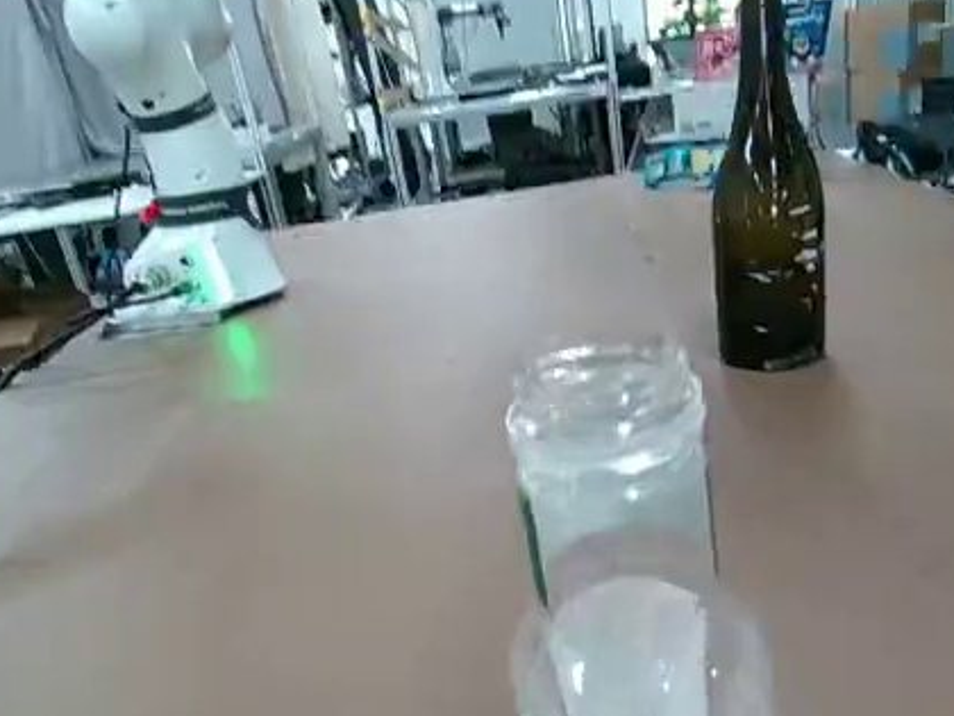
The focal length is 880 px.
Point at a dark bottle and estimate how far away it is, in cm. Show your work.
Position in the image: (768, 239)
Endpoints: (723, 160), (814, 160)
Size in pixels = 814 - 723 = 91 px
Real size ~ 6.7 cm
Distance = focal length * real size / size in pixels = 880 * 6.7 / 91 = 64.8 cm
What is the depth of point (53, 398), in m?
0.92
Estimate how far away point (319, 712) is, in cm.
40.3
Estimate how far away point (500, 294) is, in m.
1.06
